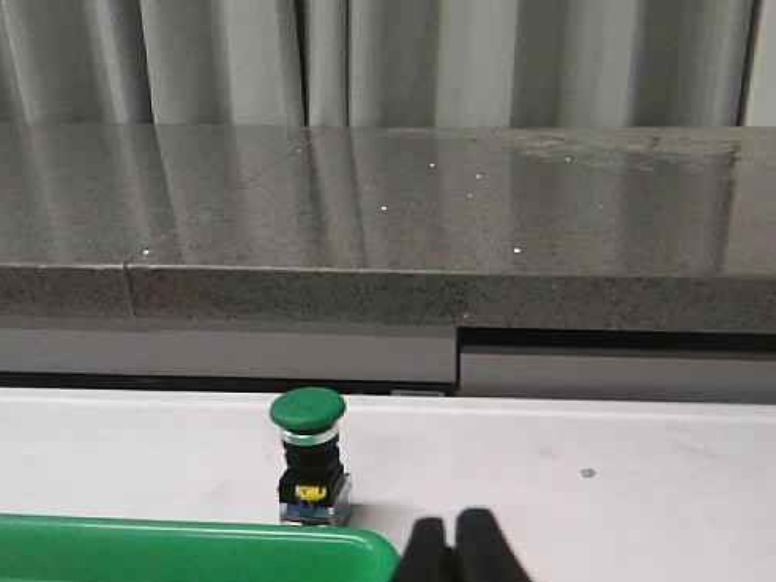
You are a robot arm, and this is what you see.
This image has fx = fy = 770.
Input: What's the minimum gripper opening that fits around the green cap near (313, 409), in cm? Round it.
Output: 4
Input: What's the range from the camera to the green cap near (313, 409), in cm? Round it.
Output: 39
